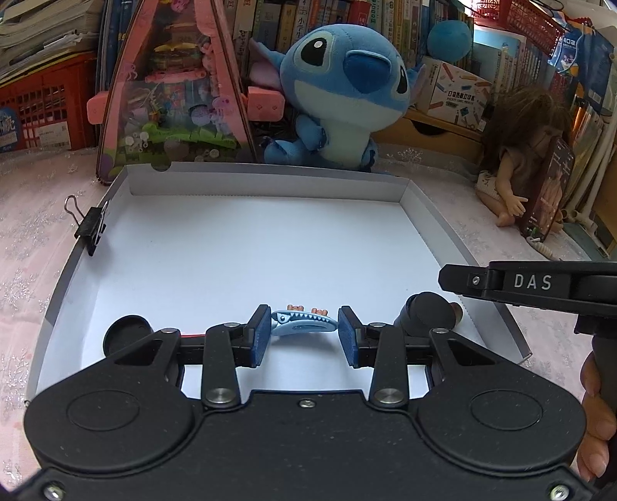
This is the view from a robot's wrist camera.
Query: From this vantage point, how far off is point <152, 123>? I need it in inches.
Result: Approx. 9.7 in.
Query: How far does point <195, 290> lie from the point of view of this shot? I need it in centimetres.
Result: Approx. 18.5 cm.
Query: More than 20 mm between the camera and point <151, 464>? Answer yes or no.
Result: Yes.
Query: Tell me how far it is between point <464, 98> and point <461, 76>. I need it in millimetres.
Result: Approx. 40 mm.
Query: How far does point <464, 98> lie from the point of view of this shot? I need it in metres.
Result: Approx. 0.382 m.
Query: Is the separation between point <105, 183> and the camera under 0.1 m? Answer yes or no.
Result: No.
